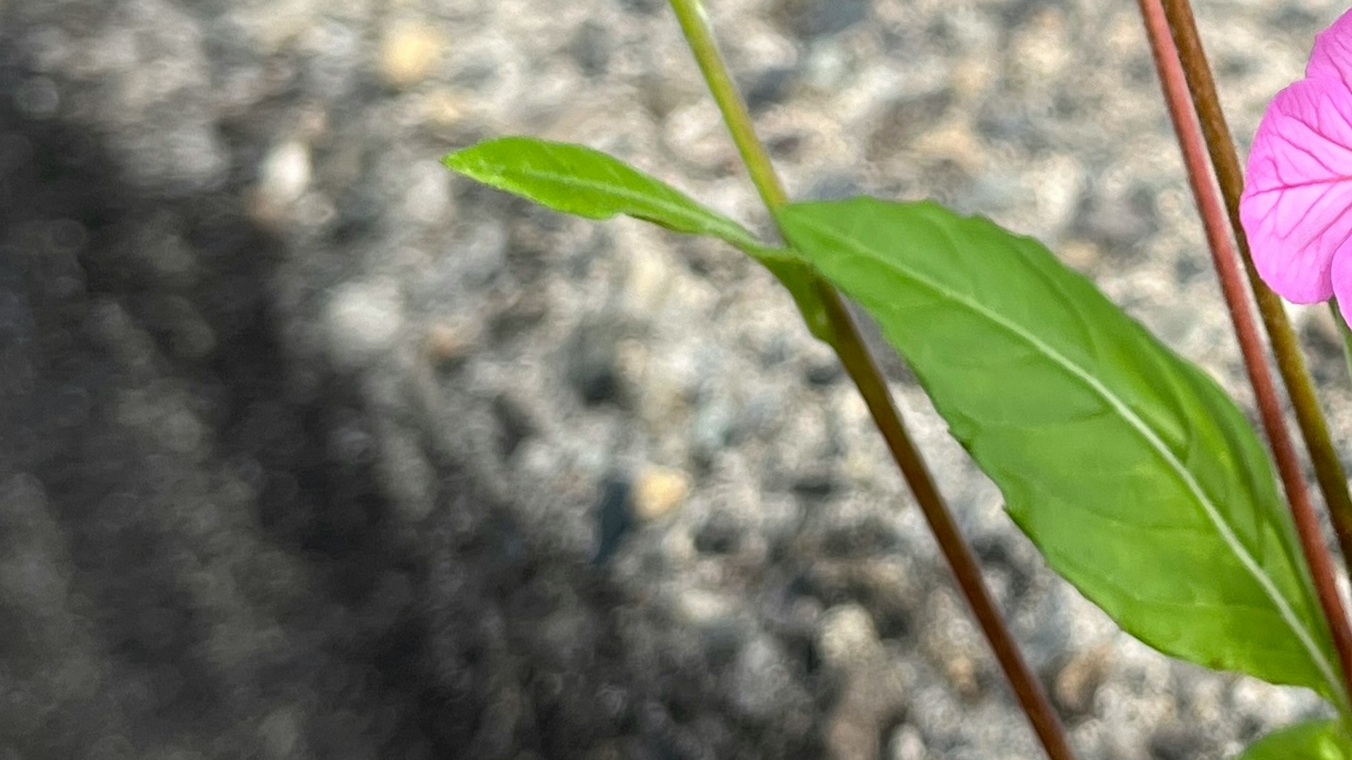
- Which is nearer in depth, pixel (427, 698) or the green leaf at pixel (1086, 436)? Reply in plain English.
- the green leaf at pixel (1086, 436)
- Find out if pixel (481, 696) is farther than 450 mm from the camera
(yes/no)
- no
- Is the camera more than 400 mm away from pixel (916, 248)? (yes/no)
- no
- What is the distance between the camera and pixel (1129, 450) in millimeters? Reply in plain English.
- About 155 mm from the camera.
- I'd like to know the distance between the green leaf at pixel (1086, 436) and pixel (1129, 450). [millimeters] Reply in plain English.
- Best guess: 2 mm.
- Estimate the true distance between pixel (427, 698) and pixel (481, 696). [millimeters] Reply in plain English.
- roughly 6 mm
